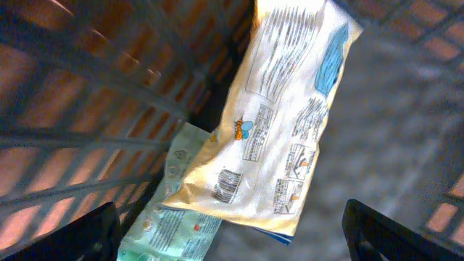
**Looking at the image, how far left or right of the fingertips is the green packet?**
5.5 cm to the left

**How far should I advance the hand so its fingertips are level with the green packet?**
7.9 cm

